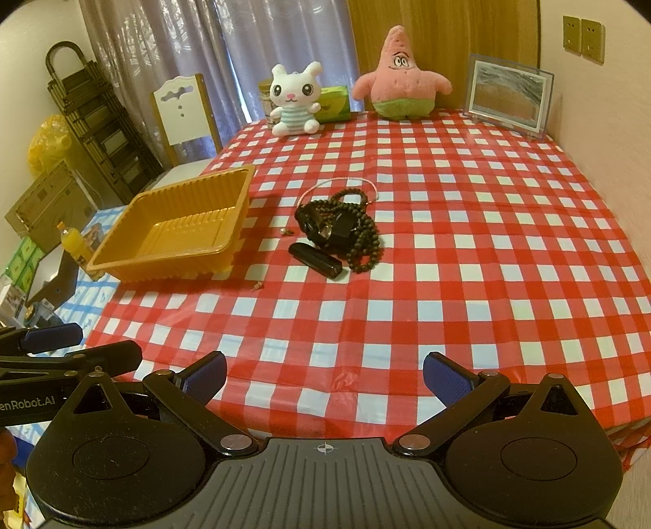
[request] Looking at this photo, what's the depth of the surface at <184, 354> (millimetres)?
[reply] 330
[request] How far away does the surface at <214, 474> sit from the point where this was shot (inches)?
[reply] 1.8
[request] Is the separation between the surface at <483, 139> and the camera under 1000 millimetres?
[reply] Yes
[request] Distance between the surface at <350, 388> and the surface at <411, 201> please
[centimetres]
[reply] 30.4
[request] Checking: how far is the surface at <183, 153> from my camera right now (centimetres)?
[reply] 181.5
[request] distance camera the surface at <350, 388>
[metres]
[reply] 0.274
